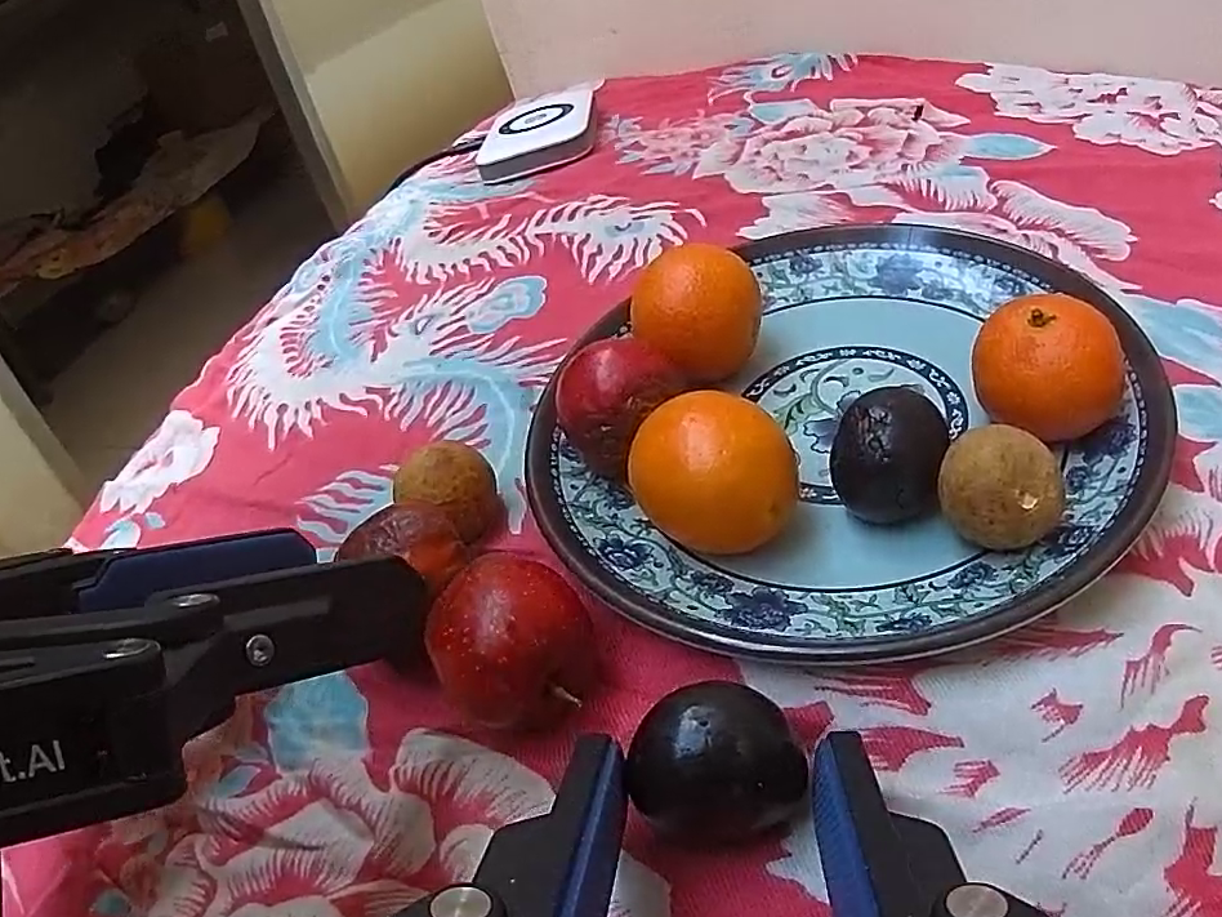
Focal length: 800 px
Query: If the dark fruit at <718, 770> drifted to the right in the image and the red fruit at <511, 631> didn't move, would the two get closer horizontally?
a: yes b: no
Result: b
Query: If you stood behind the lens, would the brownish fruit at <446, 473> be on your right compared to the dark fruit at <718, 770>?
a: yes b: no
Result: b
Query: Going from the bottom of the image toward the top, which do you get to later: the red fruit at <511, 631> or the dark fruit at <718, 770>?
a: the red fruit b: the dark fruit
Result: a
